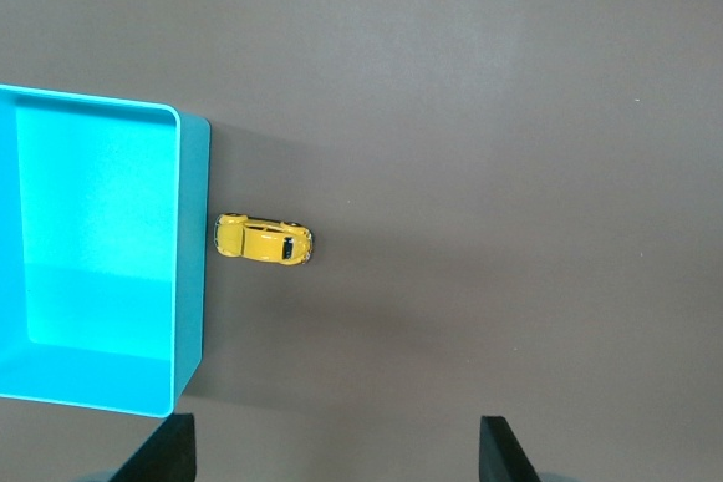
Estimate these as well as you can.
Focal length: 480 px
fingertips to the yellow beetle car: 379 millimeters.
